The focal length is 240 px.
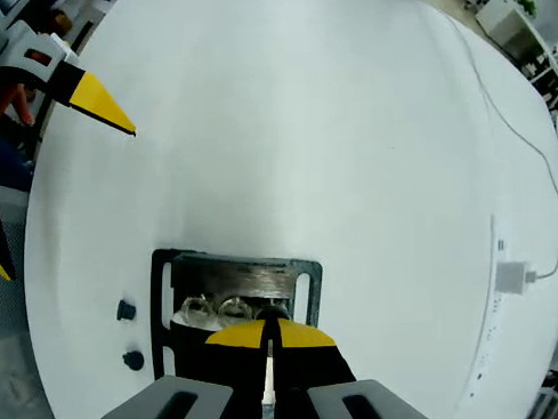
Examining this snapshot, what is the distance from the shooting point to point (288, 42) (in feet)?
0.740

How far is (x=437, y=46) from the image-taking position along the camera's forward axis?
270mm

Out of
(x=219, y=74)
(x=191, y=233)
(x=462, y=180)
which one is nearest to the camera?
(x=191, y=233)

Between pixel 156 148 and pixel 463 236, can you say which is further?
pixel 463 236

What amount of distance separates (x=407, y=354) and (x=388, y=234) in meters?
0.134

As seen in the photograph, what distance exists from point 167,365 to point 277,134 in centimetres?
22.9

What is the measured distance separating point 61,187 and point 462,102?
0.520 meters

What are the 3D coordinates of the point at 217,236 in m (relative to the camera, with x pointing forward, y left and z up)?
(0.188, 0.049, -0.022)

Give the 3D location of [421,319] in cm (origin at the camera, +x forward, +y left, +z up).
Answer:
(20.2, -14.9, -11.4)

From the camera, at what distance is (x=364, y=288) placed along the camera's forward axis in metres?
0.198

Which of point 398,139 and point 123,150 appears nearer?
point 123,150

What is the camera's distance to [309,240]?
198 millimetres

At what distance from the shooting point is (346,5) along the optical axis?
253 mm

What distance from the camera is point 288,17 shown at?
233 mm

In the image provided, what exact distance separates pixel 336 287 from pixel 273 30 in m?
0.281

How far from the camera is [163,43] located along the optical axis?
0.208 meters

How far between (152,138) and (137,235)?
88 mm

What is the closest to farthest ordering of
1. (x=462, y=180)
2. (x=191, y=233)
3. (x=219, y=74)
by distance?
(x=191, y=233)
(x=219, y=74)
(x=462, y=180)

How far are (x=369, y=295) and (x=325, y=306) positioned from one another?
4.2 cm

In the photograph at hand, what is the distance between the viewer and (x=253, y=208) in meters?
0.195

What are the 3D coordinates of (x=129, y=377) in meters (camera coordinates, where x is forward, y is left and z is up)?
(0.156, 0.139, -0.162)

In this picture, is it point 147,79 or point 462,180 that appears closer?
point 147,79

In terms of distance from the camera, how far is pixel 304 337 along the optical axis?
0.088 m
